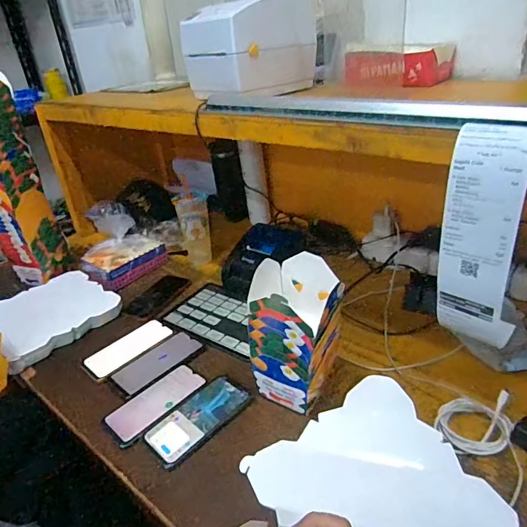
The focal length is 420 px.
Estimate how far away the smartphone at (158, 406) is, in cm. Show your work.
Edges: (113, 432), (196, 373)
Actual span across the view ≈ 16.7 cm
Apparent span = sqrt((196 - 113)^2 + (432 - 373)^2) = 102 px
Depth = focal length * actual span / apparent span = 420 * 16.7 / 102 = 68.8 cm
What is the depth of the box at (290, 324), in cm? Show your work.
Edges: (305, 251), (287, 409)
Actual span across the view ≈ 23.3 cm
Apparent span = sqrt((305 - 287)^2 + (409 - 251)^2) = 159 px
Depth = focal length * actual span / apparent span = 420 * 23.3 / 159 = 61.5 cm
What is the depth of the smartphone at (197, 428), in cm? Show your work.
Edges: (155, 454), (240, 387)
Actual span across the view ≈ 16.8 cm
Apparent span = sqrt((240 - 155)^2 + (454 - 387)^2) = 108 px
Depth = focal length * actual span / apparent span = 420 * 16.8 / 108 = 65.3 cm
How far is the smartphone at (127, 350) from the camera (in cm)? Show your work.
Edges: (90, 373), (166, 325)
Actual span across the view ≈ 17.5 cm
Apparent span = sqrt((166 - 90)^2 + (373 - 325)^2) = 90 px
Depth = focal length * actual span / apparent span = 420 * 17.5 / 90 = 81.7 cm
